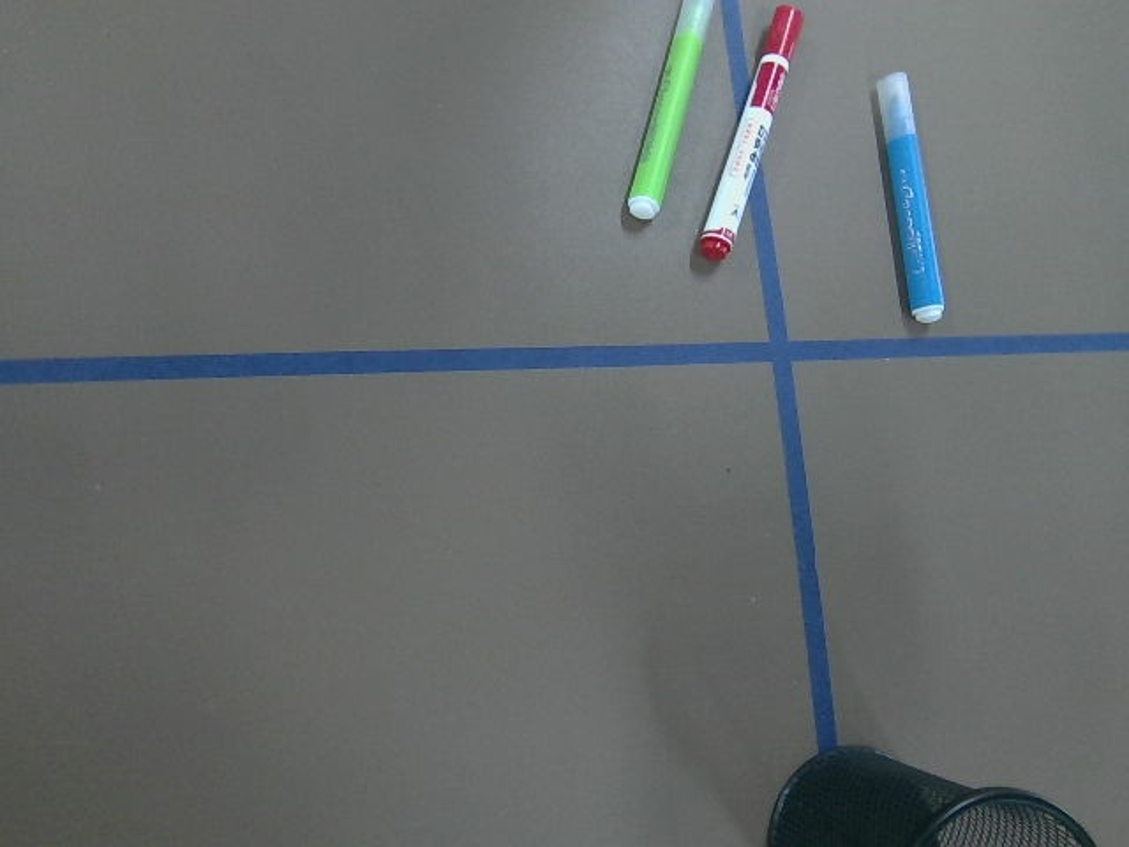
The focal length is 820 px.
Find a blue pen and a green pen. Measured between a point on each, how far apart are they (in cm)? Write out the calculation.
Blue pen: pixel (907, 168), depth ≈ 42.0 cm
Green pen: pixel (676, 87), depth ≈ 40.0 cm
Gap across the image ≈ 12.6 cm
Depth gap = 42.0 − 40.0 = 2.0 cm
Straight-line distance = √(gap across the image² + depth gap²) = √(12.6² + 2.0²) = 12.8 cm
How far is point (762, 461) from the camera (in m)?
0.388
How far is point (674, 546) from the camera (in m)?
0.372
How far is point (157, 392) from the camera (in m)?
0.339
